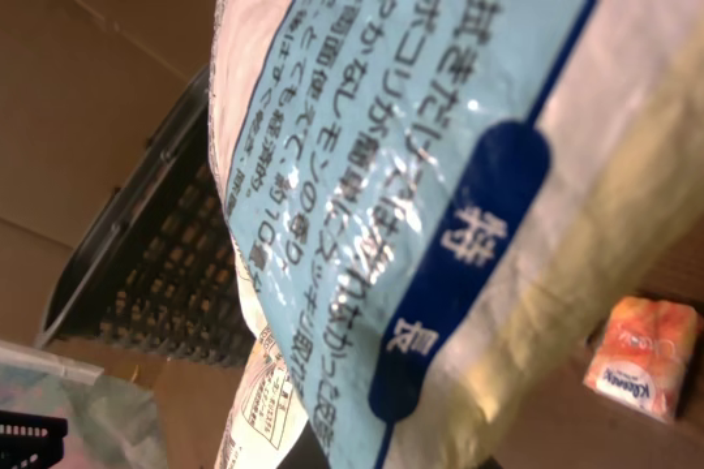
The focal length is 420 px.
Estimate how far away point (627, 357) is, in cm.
28.0
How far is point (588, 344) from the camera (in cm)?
33.1
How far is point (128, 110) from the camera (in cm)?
78.6
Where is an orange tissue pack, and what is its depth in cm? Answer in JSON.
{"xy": [645, 355], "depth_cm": 27.3}
